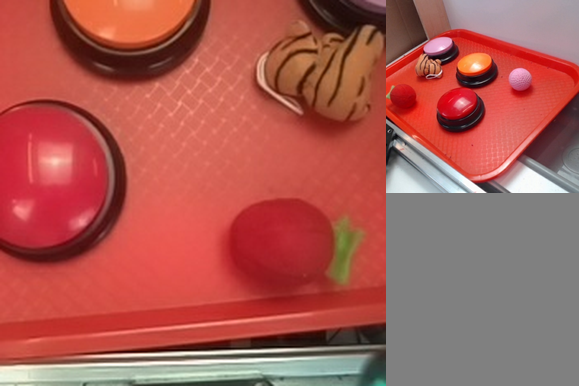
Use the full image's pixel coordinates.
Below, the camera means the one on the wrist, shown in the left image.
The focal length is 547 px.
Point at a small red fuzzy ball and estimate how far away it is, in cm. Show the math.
Position in the image: (283, 241)
Edges: (228, 244), (333, 244)
Span in the image = 333 - 228 = 105 px
True span ≈ 5.2 cm
Depth = focal length · true span / span in the image = 547 · 5.2 / 105 = 27.1 cm
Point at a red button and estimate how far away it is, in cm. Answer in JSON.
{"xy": [40, 178], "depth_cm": 27.1}
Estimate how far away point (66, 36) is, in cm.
29.5
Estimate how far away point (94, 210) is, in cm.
28.2
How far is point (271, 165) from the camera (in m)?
0.306
